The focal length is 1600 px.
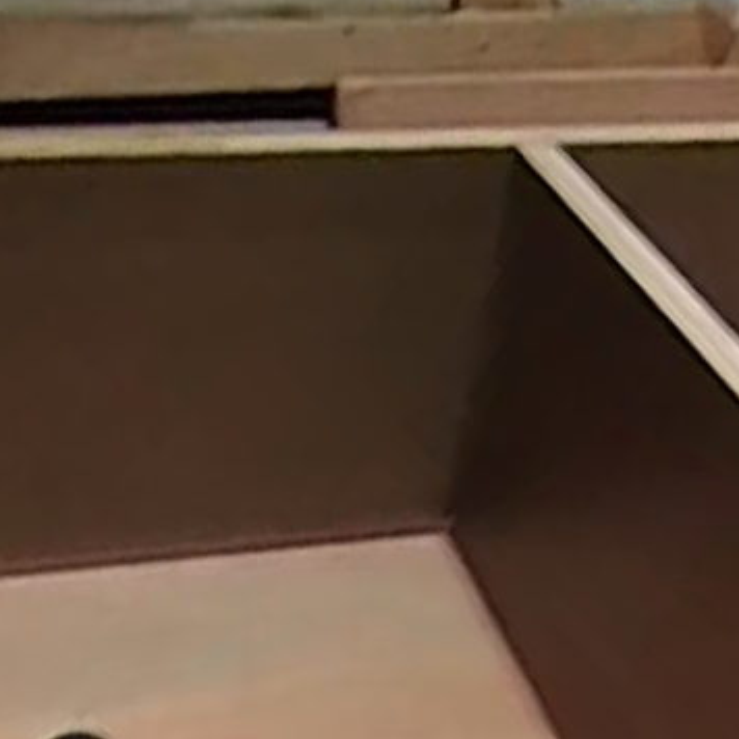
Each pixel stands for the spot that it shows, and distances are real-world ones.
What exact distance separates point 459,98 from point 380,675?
0.66m

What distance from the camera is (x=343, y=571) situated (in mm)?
940

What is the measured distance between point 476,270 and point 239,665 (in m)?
0.25

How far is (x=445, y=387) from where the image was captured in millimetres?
924

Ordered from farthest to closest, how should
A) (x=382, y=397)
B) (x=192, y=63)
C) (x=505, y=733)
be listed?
(x=192, y=63) > (x=382, y=397) > (x=505, y=733)

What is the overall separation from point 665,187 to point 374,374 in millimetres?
200

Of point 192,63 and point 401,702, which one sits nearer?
point 401,702

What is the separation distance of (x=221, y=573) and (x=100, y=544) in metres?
0.07

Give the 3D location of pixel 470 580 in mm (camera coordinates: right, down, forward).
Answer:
(60, 125, 944)

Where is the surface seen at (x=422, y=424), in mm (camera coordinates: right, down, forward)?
(31, 33, 942)

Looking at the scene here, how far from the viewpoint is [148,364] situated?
884 mm

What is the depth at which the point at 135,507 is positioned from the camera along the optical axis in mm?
923

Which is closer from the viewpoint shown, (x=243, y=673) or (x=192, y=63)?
(x=243, y=673)

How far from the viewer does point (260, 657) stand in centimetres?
88.8

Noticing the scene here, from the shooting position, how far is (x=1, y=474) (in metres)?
0.89

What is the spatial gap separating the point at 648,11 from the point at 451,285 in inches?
25.17

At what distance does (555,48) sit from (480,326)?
0.59 m

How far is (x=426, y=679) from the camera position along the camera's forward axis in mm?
872

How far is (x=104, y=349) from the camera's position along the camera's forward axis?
871mm

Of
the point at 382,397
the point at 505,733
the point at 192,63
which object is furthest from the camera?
the point at 192,63

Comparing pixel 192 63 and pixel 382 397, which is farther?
pixel 192 63

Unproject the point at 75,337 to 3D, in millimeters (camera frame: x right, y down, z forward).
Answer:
(-159, -17, 864)

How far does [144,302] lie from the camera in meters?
0.86
